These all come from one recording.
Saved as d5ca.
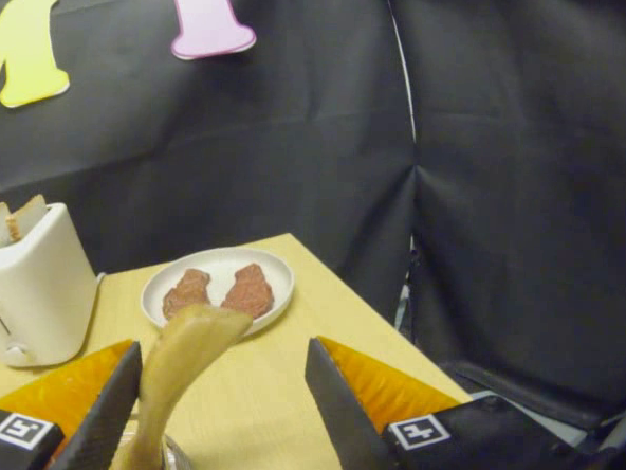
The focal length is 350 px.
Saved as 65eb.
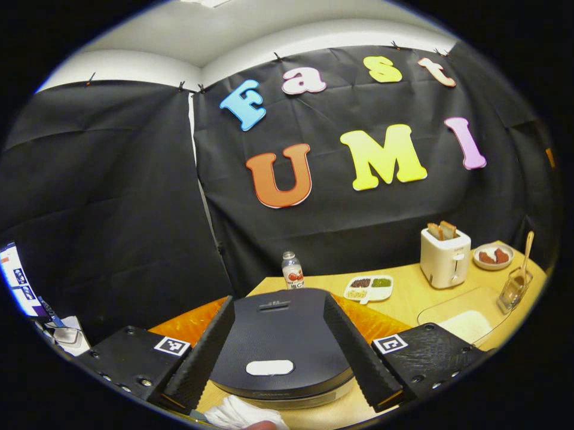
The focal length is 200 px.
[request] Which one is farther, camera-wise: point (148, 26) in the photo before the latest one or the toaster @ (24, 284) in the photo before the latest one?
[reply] Point (148, 26) in the photo before the latest one.
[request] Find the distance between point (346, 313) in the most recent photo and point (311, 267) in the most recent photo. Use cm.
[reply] ~66.2 cm.
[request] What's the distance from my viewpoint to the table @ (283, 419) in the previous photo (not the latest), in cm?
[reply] ~26.2 cm.
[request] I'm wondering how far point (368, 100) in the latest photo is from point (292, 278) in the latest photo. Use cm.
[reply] ~86.9 cm.
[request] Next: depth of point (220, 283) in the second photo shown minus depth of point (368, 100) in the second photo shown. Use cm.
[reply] ~29.0 cm.
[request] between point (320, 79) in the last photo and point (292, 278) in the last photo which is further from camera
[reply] Point (320, 79) in the last photo.
